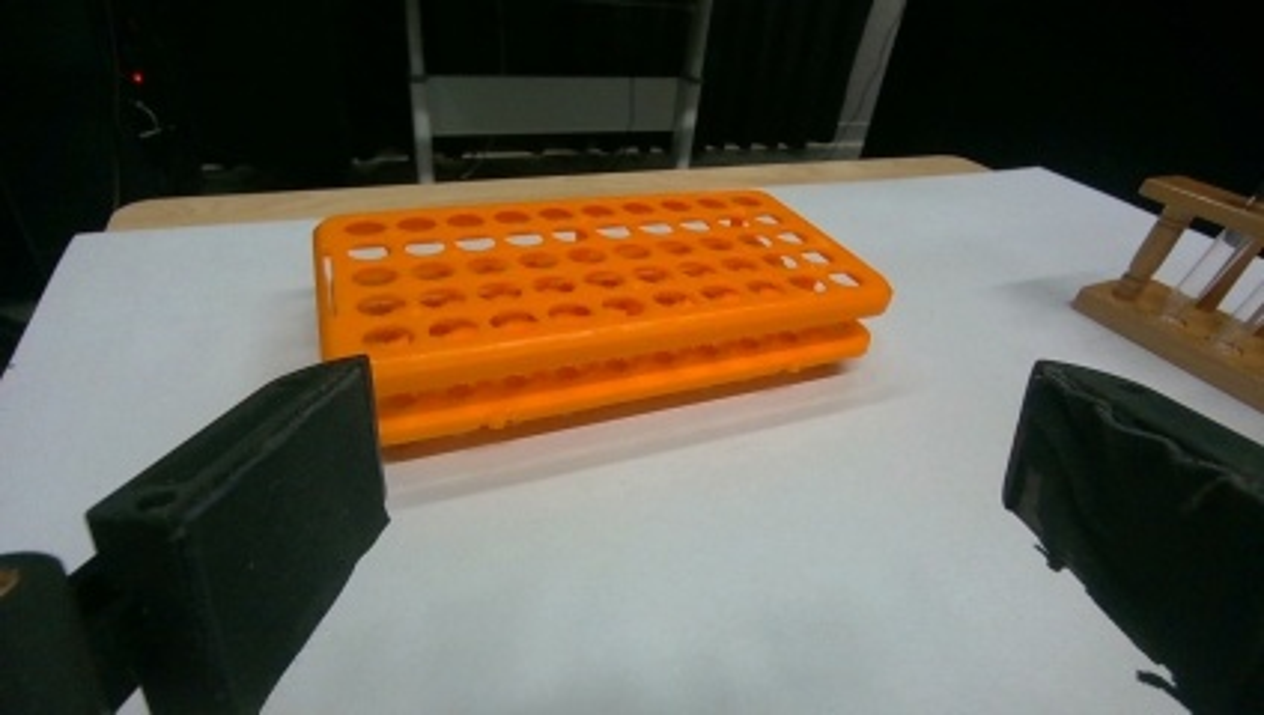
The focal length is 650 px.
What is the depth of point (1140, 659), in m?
0.209
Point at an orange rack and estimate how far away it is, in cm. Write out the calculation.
Position in the image: (547, 308)
Opposite edges: (320, 333), (887, 286)
Span in the image = sqrt((887 - 320)^2 + (333 - 286)^2) = 569 px
Real span: about 24.2 cm
Distance = focal length * real span / span in the image = 650 * 24.2 / 569 = 27.6 cm
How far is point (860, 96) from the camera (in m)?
2.629
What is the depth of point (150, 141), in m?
1.404
